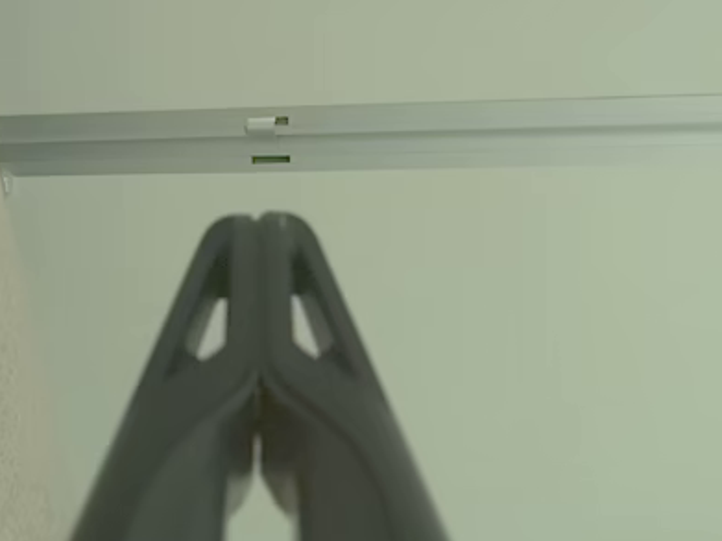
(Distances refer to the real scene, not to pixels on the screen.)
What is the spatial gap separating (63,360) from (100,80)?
1.044 ft

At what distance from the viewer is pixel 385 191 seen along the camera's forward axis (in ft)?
2.489

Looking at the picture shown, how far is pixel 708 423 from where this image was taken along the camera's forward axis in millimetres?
947

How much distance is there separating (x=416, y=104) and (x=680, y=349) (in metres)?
0.365

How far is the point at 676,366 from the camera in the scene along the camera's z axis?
0.895m

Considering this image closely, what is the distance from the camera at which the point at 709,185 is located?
76.3 cm

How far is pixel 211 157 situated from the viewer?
2.388 feet

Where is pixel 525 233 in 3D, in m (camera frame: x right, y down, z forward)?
(0.139, -0.032, 0.791)

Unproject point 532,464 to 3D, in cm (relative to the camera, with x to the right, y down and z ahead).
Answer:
(17.5, 19.8, 97.9)

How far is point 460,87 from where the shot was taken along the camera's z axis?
2.267 ft

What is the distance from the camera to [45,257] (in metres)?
0.797

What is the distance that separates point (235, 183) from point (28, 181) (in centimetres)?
17.9

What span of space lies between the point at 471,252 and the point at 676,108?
0.200 meters

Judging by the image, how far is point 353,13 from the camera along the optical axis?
2.130 feet

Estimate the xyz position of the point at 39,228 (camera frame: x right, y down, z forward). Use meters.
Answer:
(-0.284, -0.037, 0.775)

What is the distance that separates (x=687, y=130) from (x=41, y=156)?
511mm

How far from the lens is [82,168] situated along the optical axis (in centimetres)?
73.3

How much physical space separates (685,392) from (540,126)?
34.6 centimetres
